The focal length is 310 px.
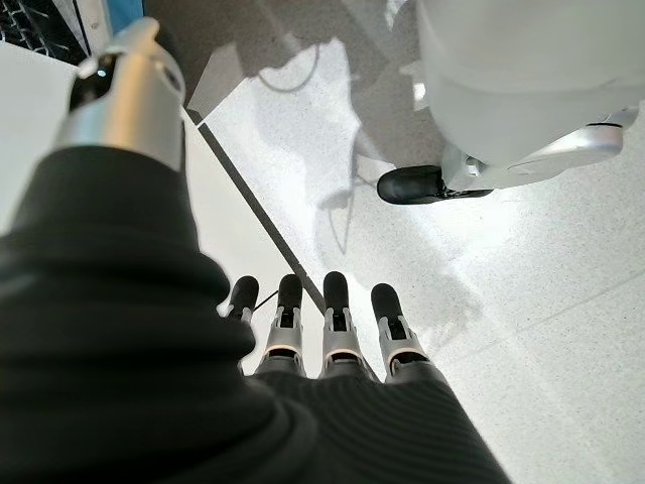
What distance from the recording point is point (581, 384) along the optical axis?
1.732 ft

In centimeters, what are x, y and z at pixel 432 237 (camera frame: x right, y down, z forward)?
(23.6, 2.4, 57.6)

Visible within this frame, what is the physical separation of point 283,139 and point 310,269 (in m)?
0.269

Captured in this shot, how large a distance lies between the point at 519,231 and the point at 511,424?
330mm

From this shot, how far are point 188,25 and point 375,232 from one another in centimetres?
57.7

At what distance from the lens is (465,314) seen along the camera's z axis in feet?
1.875

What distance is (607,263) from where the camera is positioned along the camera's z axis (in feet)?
1.667

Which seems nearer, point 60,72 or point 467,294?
point 60,72

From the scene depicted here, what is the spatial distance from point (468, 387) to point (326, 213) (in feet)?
1.312

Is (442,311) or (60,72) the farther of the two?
(442,311)

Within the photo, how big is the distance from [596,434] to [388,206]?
0.489m

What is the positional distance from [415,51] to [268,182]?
0.350 meters

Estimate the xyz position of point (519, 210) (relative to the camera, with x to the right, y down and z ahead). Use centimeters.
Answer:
(35.8, -2.3, 53.4)

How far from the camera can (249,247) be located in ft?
1.686

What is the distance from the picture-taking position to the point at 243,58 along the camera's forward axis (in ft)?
2.142

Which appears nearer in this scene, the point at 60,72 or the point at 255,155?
the point at 60,72

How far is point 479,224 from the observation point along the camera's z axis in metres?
0.553

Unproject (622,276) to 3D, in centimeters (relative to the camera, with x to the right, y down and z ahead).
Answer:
(49.4, 8.1, 50.4)

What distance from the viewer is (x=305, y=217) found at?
2.098 ft

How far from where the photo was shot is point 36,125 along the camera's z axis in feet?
1.056

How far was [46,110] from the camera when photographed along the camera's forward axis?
343 mm
